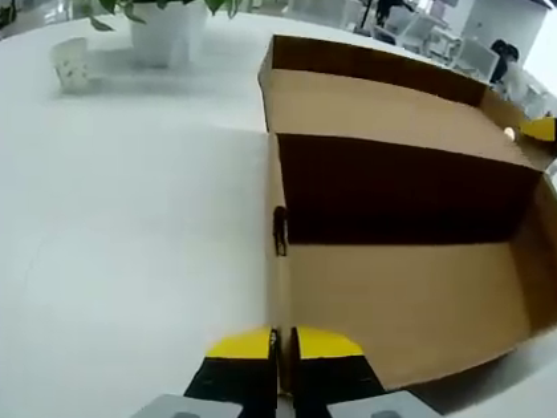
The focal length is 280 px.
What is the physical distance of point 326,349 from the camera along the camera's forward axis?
0.09 m

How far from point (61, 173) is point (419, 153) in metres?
0.35

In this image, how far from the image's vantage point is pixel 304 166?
0.644 feet

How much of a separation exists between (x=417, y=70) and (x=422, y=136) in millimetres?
136

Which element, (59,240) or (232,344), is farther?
(59,240)

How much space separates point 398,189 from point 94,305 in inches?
10.10

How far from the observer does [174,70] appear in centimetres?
42.6

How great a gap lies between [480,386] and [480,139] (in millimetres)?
235

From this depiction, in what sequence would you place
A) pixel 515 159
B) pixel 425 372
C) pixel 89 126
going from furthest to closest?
pixel 89 126
pixel 515 159
pixel 425 372

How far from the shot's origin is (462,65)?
2.25 m

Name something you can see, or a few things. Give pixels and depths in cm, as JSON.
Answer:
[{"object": "white table", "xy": [40, 246], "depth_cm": 18.9}, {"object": "shoe box", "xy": [413, 297], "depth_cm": 20.2}, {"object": "small cup", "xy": [70, 64], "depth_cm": 31.6}, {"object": "lid", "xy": [386, 105], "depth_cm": 23.7}]

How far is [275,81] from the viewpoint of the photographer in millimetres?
248

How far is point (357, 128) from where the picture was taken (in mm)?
193

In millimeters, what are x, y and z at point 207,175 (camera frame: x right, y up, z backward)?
(-72, 34, -278)

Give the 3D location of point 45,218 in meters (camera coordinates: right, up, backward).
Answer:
(-0.229, -0.010, -0.207)

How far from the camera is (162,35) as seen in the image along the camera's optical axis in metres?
0.38

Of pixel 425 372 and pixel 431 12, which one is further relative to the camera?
pixel 431 12

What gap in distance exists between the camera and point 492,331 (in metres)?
0.18
